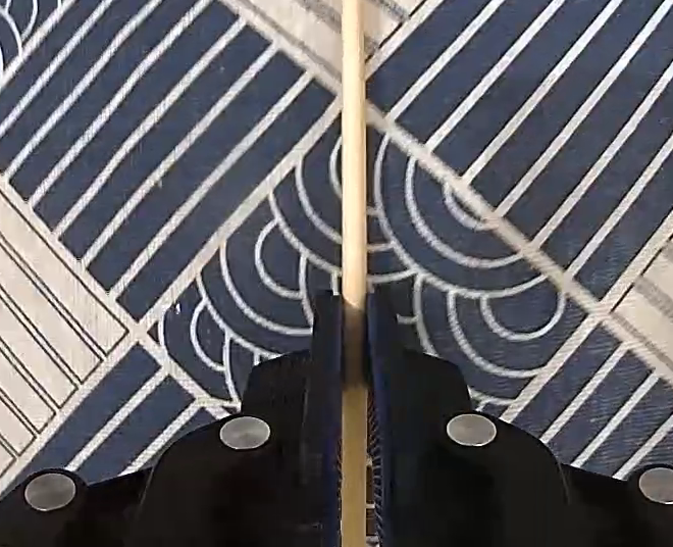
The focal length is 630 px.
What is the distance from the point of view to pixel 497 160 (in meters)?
0.133

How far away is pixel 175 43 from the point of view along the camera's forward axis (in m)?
0.141

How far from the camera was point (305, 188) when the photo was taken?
0.138 metres

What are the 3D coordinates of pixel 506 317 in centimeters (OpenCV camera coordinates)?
(3.7, 1.0, 13.3)

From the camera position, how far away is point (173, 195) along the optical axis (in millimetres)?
142

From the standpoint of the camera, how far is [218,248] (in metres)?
0.141

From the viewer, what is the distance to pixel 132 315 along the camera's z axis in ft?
0.473

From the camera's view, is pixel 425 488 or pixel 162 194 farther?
pixel 162 194

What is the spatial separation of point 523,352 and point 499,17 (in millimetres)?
76

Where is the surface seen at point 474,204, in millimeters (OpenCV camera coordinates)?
(30, -14, 134)

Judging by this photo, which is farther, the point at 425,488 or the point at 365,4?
the point at 365,4

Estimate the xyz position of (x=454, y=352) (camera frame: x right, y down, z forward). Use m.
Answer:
(0.025, 0.018, 0.135)

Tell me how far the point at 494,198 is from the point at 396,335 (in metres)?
0.042

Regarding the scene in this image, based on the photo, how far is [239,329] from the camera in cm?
14.1

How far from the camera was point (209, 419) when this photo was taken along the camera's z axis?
0.467ft

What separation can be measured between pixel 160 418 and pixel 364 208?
69mm

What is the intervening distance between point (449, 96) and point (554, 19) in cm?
3.2

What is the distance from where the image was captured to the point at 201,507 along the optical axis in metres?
0.072

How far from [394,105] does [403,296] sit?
1.65 inches

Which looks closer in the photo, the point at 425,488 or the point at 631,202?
the point at 425,488

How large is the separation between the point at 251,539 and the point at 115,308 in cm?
8.5
